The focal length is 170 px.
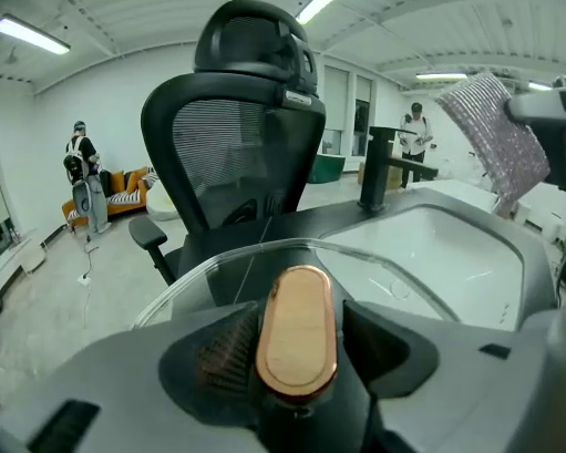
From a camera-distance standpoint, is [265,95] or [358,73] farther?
[358,73]

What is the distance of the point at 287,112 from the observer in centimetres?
32.2

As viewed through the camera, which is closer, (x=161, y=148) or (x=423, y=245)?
(x=161, y=148)

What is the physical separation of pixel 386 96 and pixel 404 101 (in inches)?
33.62

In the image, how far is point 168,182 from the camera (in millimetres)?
233

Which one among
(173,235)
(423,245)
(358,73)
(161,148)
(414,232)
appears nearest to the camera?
(161,148)

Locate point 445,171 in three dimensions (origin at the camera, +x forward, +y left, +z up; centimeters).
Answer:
(292.2, -403.1, 138.2)

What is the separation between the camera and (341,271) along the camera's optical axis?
0.652ft

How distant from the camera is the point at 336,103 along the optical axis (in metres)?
3.224

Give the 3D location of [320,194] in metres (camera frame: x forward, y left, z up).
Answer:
(2.700, -0.623, 0.538)

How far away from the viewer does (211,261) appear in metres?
0.214

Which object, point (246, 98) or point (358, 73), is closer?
point (246, 98)

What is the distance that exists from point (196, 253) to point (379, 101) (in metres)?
5.190

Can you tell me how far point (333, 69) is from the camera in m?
2.782

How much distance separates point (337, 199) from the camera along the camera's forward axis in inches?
97.16

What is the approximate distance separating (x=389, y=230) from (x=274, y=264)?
244 millimetres

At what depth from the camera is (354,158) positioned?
12.689 feet

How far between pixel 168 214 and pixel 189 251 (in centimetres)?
226.4

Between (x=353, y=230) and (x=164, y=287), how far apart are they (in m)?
1.415

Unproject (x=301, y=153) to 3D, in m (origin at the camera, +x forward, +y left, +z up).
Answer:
(0.501, -0.057, 0.233)

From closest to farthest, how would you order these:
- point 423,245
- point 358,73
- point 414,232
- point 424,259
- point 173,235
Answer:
1. point 424,259
2. point 423,245
3. point 414,232
4. point 173,235
5. point 358,73

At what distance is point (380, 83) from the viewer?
3048 mm

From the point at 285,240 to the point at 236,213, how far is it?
207 mm
